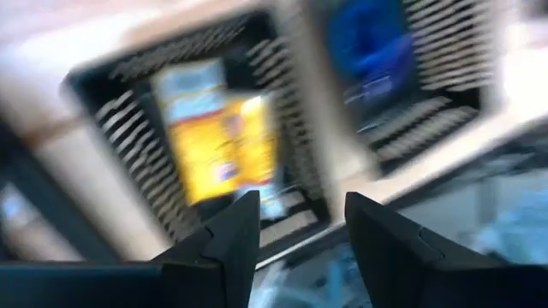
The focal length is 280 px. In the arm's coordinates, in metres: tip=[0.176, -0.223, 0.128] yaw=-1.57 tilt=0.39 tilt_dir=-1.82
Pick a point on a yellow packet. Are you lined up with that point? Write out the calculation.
Yellow packet: at (223, 136)
Where the gripper would land: (239, 129)
Gap right in the picture ≈ -0.011 m
Gap up in the picture ≈ -0.005 m
Picture right, in the arm's axes = (cos(yaw), sin(yaw)) = (cos(-1.57), sin(-1.57)) = (0.001, -1.000)
Picture up, in the arm's axes = (-sin(yaw), cos(yaw)) = (1.000, 0.001)
Move = gap right × picture right + gap up × picture up = -0.011 × (0.001, -1.000) + (-0.005) × (1.000, 0.001) = (-0.005, 0.011) m
Target = tip + move = (0.176, -0.223) + (-0.005, 0.011) = (0.171, -0.212) m
Distance to move = √((-0.005)² + 0.011²) = 0.012 m
Lined up (within 0.02 m)? 0.012 < 0.02, so yes
